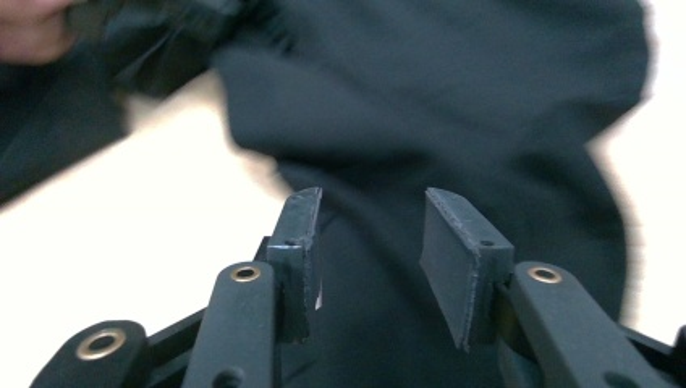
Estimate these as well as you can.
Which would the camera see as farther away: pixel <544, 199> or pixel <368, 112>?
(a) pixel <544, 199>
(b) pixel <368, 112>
b

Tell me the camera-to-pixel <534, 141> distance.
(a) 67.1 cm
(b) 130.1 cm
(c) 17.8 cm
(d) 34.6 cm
c

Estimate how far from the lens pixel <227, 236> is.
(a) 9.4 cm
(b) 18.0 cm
b

